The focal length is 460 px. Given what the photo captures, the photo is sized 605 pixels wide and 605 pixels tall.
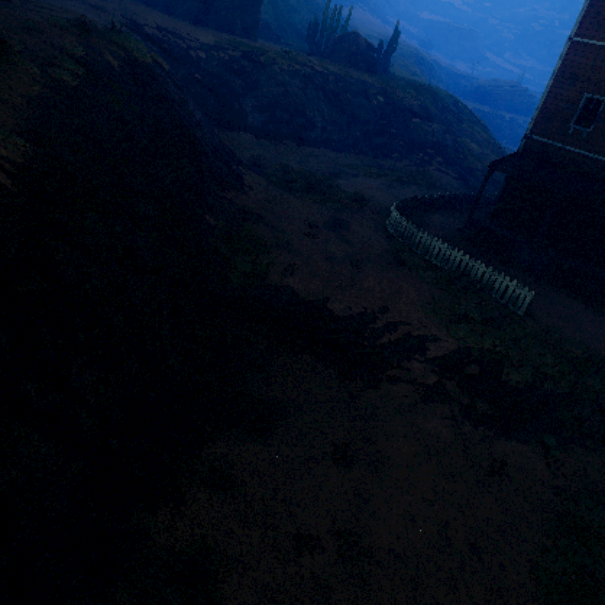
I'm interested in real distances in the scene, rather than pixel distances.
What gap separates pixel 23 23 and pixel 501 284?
19.1 m

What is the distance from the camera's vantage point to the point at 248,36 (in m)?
39.9

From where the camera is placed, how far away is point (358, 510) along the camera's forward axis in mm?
10424

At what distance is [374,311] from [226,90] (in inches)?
875

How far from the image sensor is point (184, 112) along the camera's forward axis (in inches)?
725

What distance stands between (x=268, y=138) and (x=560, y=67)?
1733 centimetres

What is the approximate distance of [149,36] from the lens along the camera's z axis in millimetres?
27763

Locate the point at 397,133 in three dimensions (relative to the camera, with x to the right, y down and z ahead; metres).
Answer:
(7.48, -13.45, 35.94)

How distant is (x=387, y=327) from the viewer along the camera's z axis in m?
14.7

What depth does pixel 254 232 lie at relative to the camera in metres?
16.7

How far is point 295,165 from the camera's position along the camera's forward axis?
2707cm

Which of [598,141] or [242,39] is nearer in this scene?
[598,141]

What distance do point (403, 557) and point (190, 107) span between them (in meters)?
18.0

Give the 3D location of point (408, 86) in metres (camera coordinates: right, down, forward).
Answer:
(9.84, -20.17, 41.79)

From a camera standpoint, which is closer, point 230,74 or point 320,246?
point 320,246

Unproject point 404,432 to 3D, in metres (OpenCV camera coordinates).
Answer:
(2.66, 3.34, 12.45)

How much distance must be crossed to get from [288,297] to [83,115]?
25.8ft

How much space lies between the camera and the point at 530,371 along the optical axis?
46.8ft

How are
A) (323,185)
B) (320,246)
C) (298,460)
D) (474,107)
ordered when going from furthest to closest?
(474,107), (323,185), (320,246), (298,460)

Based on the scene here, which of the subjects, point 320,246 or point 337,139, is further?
point 337,139

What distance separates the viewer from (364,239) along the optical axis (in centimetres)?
1926

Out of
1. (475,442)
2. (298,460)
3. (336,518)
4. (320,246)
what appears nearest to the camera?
(336,518)

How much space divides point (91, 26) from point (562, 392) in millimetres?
20414
